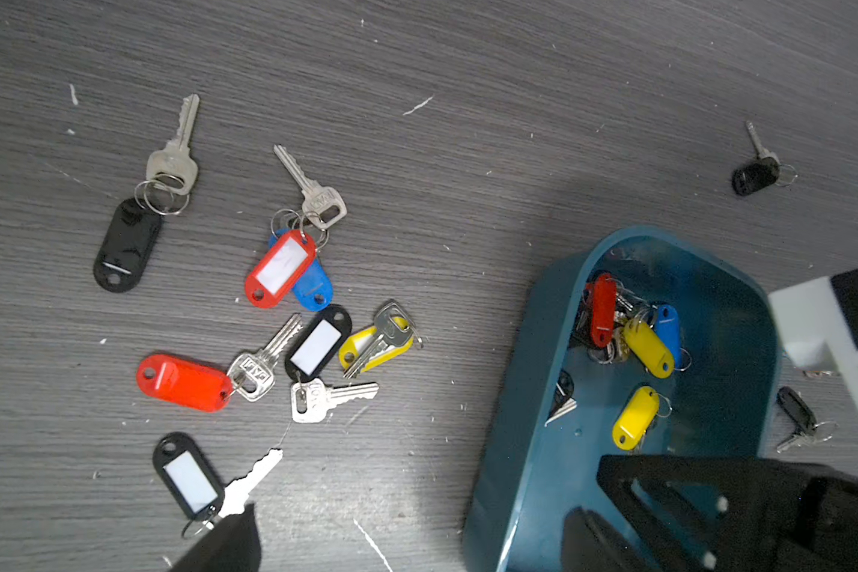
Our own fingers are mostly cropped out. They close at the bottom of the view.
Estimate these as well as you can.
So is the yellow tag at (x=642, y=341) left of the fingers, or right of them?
My answer: right.
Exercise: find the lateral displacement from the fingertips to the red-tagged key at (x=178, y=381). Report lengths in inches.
Close to 5 in left.
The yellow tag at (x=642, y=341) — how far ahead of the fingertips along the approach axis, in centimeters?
The yellow tag at (x=642, y=341) is 18 cm ahead.
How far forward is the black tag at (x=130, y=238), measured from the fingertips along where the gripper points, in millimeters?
144 mm more.
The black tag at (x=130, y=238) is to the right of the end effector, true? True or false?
false
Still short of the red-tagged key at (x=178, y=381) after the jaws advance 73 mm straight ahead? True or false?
true
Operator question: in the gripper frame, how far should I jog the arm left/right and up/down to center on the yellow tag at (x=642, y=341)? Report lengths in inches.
Move the gripper 7 in right and 2 in down.
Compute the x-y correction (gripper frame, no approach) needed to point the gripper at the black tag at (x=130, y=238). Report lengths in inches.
Aligning the claw with the black tag at (x=130, y=238) in gripper coordinates takes 6 in left and 1 in up.
